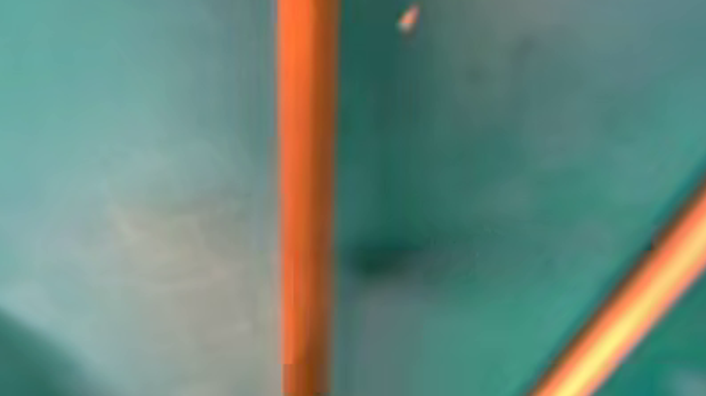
Give me the range from the camera to the spot at pixel 591,254. Tell me briefly.
The camera is 0.117 m from the spot at pixel 591,254.
How far away does the spot at pixel 136,71 sit from the point where this was shot? Tell me briefly.
It's roughly 0.104 m from the lens.
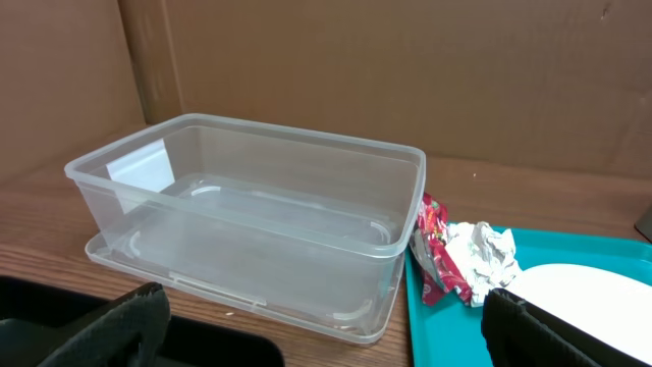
Give me the range from the camera to the spot at pixel 414,19. Tell me briefly.
The camera is 0.515 m from the spot at pixel 414,19.
How far away does the spot at pixel 90,179 sit from the point where this was shot? Tell me briefly.
It's roughly 0.300 m from the lens.
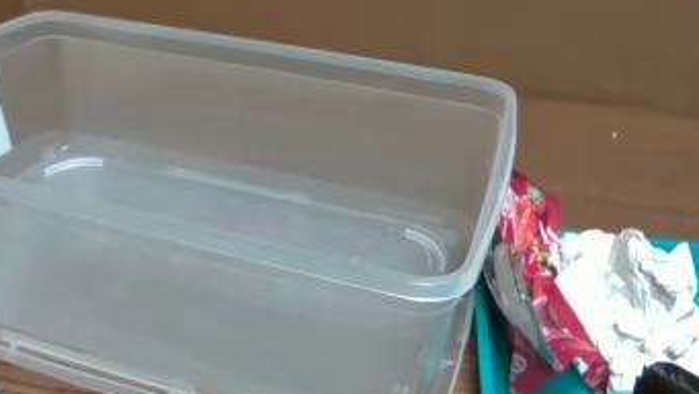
Give me the range from the camera to the spot at pixel 574,113. Tell me briefly.
The camera is 0.571 m from the spot at pixel 574,113.
How far away does the spot at pixel 427,353 sit from the point where this was shot? Tell me briefly.
It's roughly 0.287 m from the lens.
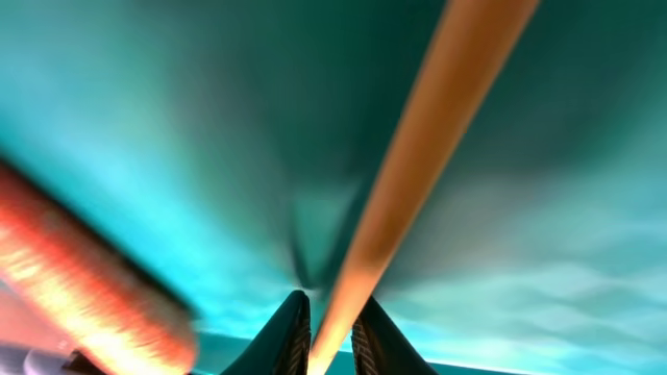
Give me the range from the camera to the spot at pixel 25,238. Tell me briefly.
The camera is 0.094 m from the spot at pixel 25,238.
How far away does the spot at pixel 597,294 sit from the point where this was shot? Tell me briefly.
It's roughly 0.081 m from the lens.
